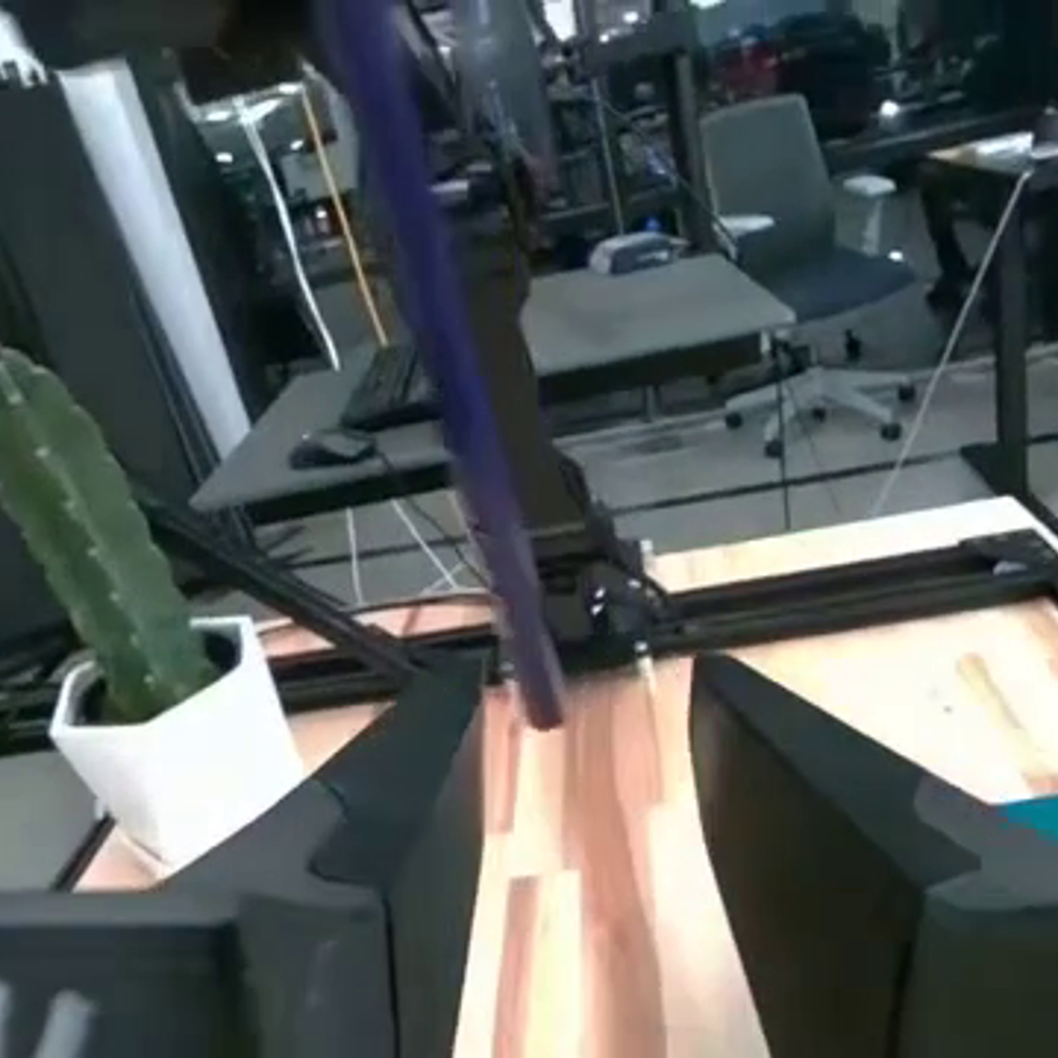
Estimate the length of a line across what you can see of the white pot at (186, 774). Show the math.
Physical span ~ 13.0 cm
Opposite edges: (85, 784), (280, 709)
Span in the image = sqrt((280 - 85)**2 + (784 - 709)**2) = 209 px
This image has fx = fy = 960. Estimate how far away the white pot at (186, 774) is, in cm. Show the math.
Depth = focal length * physical span / span in the image = 960 * 13.0 / 209 = 59.7 cm
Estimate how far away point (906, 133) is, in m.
3.306
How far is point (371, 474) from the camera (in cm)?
121.5
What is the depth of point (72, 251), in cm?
328.5
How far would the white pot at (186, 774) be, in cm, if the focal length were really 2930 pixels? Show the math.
Depth = focal length * physical span / span in the image = 2930 * 13.0 / 209 = 182.2 cm
